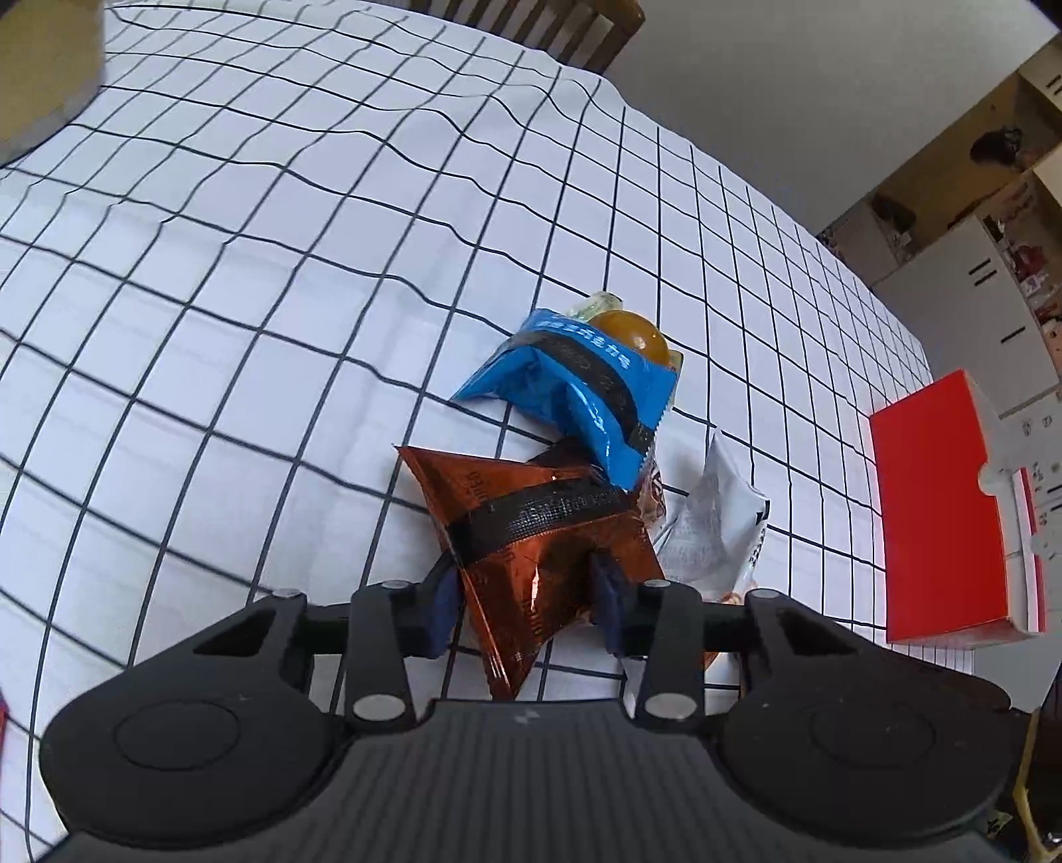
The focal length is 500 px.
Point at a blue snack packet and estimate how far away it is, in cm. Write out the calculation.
Location: (558, 370)
Endpoints: (498, 348), (654, 433)
Size in the image = sqrt((654 - 498)^2 + (433 - 348)^2) = 178 px
Actual size ≈ 6.8 cm
Distance from the camera = focal length * actual size / size in the image = 500 * 6.8 / 178 = 19.1 cm
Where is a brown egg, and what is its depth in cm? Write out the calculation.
Location: (628, 328)
Endpoints: (602, 313), (667, 351)
Size in the image = sqrt((667 - 602)^2 + (351 - 313)^2) = 75 px
Actual size ≈ 3.6 cm
Distance from the camera = focal length * actual size / size in the image = 500 * 3.6 / 75 = 24.0 cm
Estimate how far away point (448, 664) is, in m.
0.165
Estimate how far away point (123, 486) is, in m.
0.135
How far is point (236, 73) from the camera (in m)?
0.217
